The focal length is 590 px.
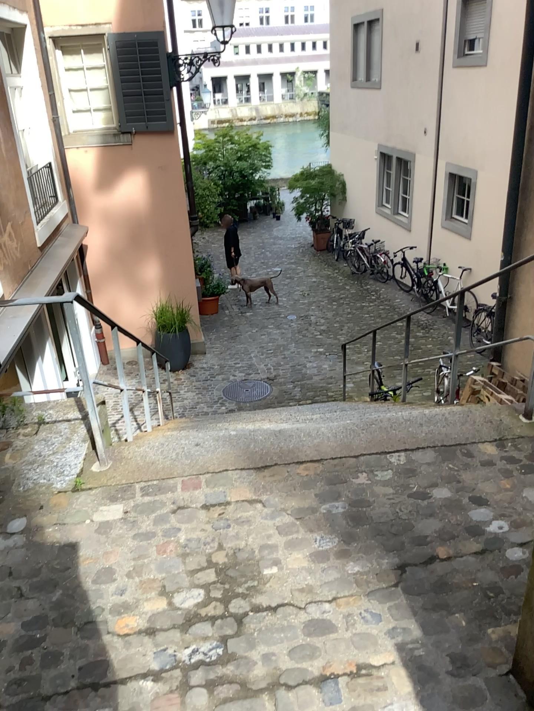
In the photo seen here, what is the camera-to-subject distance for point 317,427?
10.5 ft

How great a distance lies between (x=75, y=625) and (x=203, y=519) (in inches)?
26.1

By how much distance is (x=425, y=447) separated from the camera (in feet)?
9.77

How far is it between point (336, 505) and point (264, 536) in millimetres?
361

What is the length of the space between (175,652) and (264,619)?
1.04 ft

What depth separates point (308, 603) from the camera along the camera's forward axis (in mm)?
2111

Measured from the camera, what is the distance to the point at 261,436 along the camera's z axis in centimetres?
315

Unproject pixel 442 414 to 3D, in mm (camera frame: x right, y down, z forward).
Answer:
(958, 359, 3205)

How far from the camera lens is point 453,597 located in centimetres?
209

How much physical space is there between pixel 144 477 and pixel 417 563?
1.30 meters

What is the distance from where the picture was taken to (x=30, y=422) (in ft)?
11.1

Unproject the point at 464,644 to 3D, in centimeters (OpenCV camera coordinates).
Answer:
(65, 97, 192)

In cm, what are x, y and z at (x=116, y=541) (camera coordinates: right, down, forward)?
(-61, 80, 243)

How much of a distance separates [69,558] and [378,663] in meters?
1.25

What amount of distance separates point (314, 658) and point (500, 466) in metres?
1.36

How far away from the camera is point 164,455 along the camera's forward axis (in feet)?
10.0

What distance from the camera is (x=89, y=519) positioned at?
2559mm

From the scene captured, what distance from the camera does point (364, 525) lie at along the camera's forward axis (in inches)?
97.1
